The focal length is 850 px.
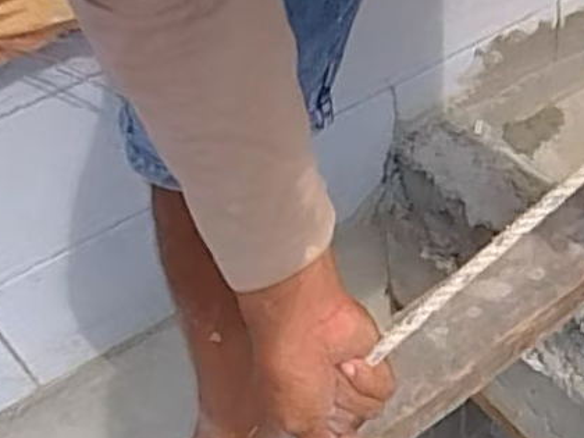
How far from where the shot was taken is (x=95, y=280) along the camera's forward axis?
1082mm

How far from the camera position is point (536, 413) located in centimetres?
111.9

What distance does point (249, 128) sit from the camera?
0.46m

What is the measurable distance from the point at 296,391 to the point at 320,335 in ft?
0.12

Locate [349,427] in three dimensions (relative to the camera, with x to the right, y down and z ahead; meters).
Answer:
(0.038, 0.140, 0.558)

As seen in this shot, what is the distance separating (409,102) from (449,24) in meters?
0.12

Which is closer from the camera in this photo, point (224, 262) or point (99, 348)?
point (224, 262)

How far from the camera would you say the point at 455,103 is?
4.021 ft

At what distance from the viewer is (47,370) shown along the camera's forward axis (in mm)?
1127

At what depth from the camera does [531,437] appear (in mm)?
1150

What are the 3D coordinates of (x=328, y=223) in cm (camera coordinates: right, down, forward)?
(2.2, 0.3, 50.7)

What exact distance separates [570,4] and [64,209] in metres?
0.76

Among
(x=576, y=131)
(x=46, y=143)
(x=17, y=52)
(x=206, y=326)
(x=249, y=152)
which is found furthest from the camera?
(x=576, y=131)

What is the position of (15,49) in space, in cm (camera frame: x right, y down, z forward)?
(-25.3, -15.5, 85.9)

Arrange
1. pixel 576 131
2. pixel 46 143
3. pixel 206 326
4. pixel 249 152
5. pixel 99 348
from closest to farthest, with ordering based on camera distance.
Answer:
pixel 249 152, pixel 206 326, pixel 46 143, pixel 99 348, pixel 576 131

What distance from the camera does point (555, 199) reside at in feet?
1.72

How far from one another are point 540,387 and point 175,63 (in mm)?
828

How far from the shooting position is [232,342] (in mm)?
755

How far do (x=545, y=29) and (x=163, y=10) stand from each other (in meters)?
0.93

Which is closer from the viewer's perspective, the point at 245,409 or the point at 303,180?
the point at 303,180

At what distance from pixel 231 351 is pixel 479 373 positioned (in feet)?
1.02

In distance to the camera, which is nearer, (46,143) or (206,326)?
(206,326)

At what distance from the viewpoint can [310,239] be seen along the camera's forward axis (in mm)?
498
